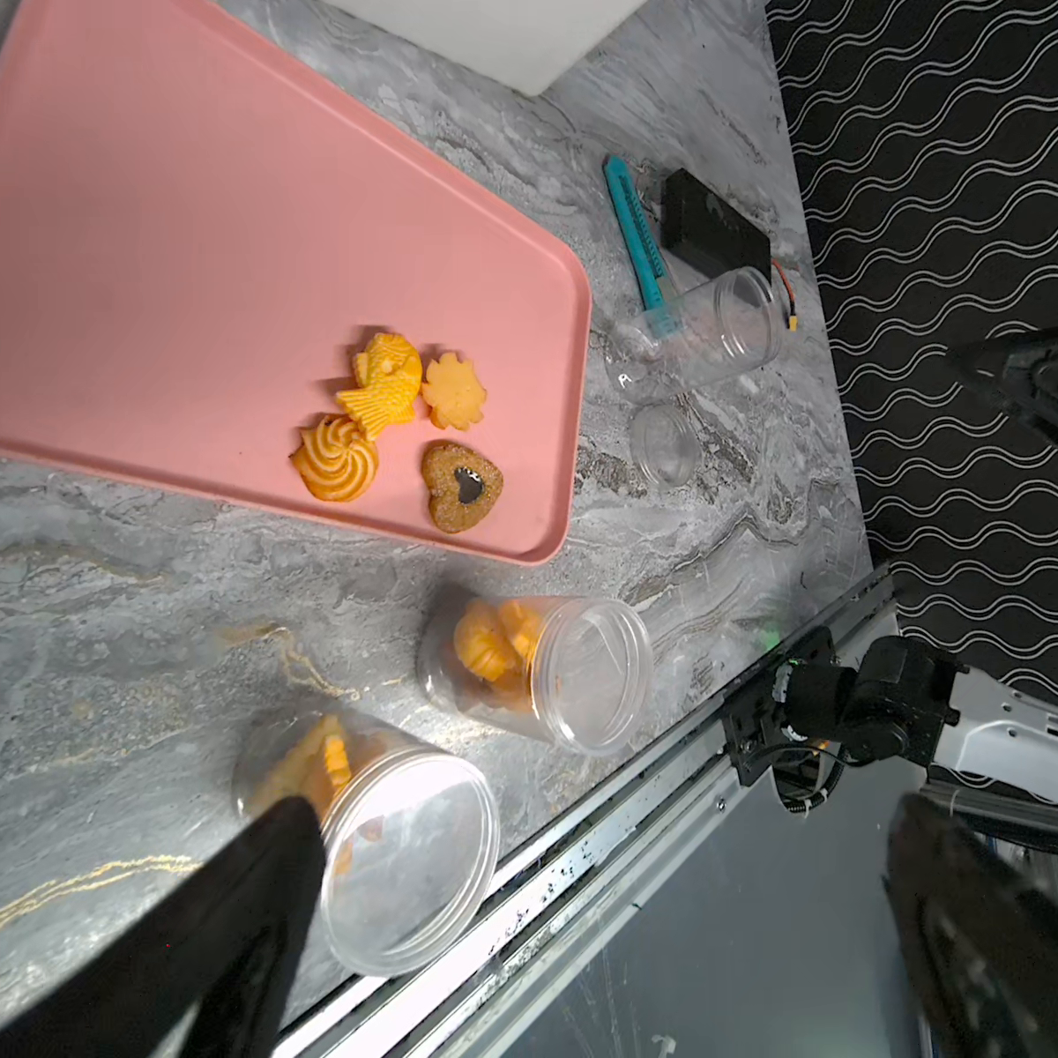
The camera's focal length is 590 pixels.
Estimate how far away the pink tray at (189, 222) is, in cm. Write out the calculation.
Physical size ≈ 21.7 cm
Opposite edges: (214, 496), (304, 66)
Size in the image = √((304 - 214)² + (496 - 66)²) = 439 px
Distance = focal length × physical size / size in the image = 590 × 21.7 / 439 = 29.2 cm
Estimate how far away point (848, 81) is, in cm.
72.2
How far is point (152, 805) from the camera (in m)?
0.243
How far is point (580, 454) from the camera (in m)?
0.427
